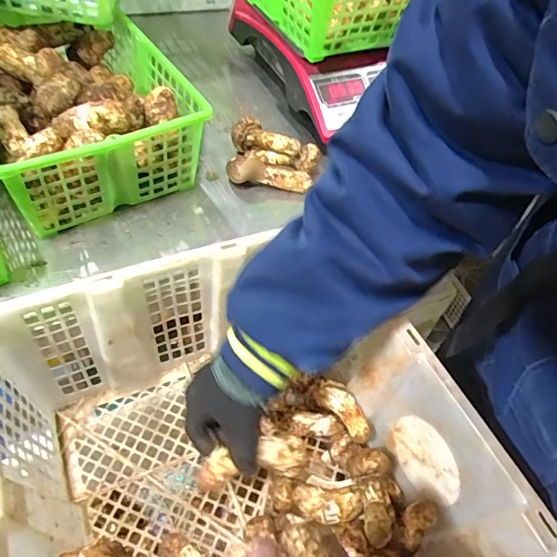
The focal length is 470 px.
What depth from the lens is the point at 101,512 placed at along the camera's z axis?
437 mm

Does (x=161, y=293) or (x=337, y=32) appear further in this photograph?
(x=337, y=32)

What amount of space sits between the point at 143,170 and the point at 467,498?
421 millimetres

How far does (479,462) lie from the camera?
0.364m

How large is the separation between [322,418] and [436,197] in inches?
11.13

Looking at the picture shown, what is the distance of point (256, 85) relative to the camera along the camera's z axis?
69.0 centimetres

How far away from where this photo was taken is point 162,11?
0.774 m

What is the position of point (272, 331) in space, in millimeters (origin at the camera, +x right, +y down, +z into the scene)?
(-5, 41, 359)

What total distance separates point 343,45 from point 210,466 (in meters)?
0.486

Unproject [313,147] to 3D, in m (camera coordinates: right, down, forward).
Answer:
(0.041, -0.154, 0.551)

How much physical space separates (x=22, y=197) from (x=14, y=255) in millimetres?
67

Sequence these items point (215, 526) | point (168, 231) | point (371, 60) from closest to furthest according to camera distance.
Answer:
point (215, 526) < point (168, 231) < point (371, 60)

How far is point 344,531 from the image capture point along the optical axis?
1.387 ft

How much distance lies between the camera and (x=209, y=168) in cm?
56.6

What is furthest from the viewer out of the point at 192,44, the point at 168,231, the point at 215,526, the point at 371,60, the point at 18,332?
the point at 192,44

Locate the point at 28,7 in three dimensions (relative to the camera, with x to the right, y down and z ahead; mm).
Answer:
(-278, -301, 508)

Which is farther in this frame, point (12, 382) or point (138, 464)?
point (138, 464)

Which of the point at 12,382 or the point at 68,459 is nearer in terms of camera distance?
the point at 12,382

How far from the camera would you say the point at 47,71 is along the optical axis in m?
0.483

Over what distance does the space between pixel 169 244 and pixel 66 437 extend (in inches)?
8.96

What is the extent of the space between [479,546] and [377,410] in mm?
136

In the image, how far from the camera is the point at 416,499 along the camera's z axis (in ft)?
1.446

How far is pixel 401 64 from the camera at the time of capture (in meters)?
0.289
